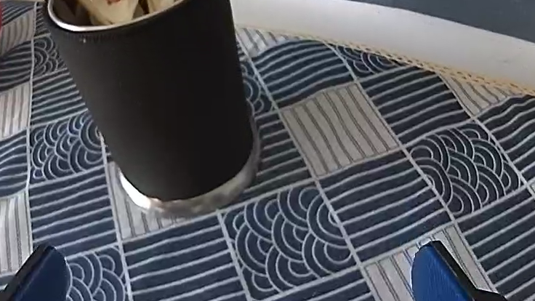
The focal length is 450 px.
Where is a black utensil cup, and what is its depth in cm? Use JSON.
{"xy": [160, 82], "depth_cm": 23.5}
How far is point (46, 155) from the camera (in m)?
0.378
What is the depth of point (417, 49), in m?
0.404
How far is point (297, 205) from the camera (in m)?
0.311
